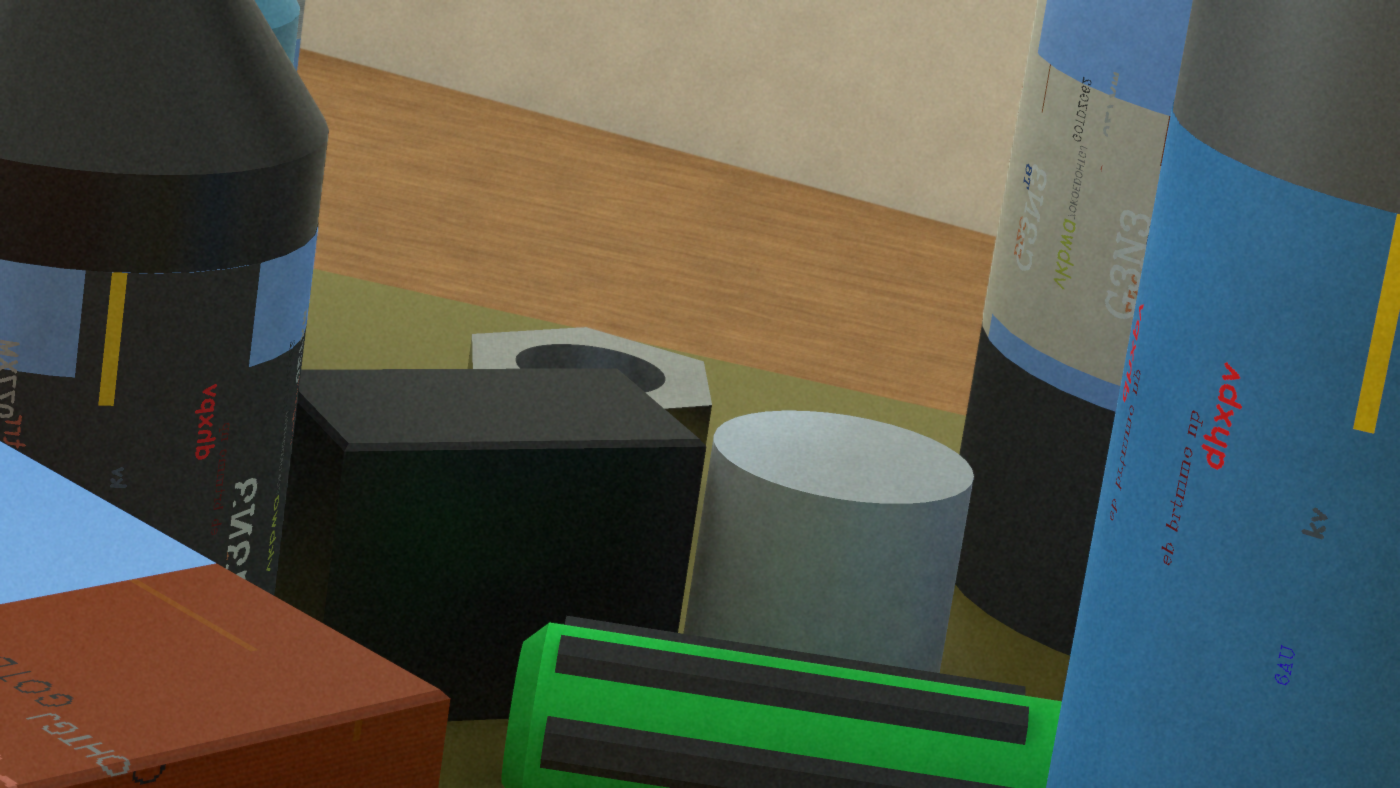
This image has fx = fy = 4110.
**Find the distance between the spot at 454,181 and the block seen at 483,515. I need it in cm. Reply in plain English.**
roughly 353.2cm

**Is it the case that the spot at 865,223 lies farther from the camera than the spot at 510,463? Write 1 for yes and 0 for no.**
1

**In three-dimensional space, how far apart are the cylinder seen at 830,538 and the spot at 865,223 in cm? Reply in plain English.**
Just about 360.0cm.

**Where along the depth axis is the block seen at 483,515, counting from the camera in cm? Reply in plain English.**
About 56.2cm.

